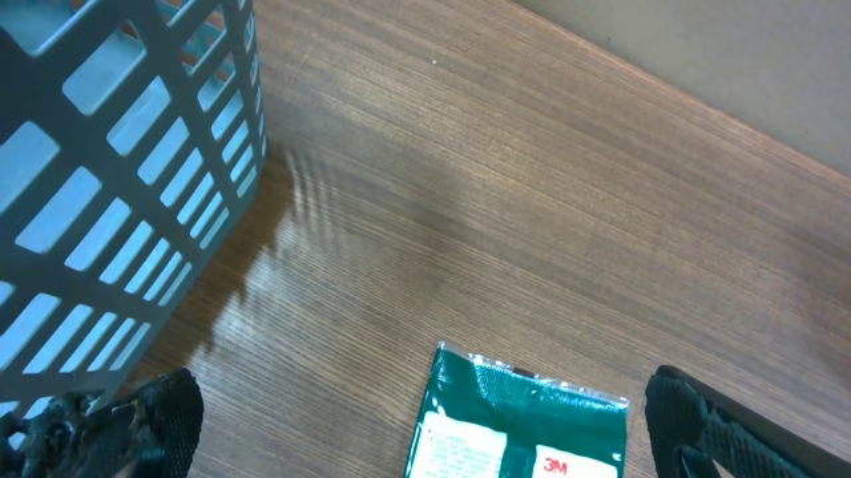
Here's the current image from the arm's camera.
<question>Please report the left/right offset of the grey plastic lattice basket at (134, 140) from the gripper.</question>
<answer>left 0.098m</answer>
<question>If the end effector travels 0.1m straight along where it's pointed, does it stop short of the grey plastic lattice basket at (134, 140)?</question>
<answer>nope</answer>
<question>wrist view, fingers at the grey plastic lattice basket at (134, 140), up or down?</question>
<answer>up</answer>
